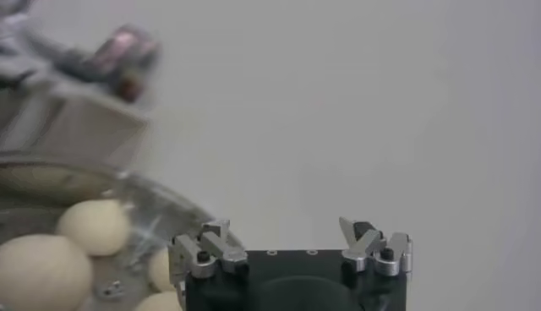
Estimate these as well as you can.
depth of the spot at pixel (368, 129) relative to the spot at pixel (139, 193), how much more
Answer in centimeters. About 19.5 centimeters.
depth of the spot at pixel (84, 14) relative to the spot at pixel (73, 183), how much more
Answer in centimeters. About 76.5 centimeters.
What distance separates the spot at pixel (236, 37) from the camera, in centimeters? The camera is 89.8 centimeters from the spot at pixel (236, 37).
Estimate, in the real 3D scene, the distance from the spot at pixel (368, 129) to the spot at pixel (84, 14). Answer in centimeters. Roughly 121.5 centimeters in a straight line.
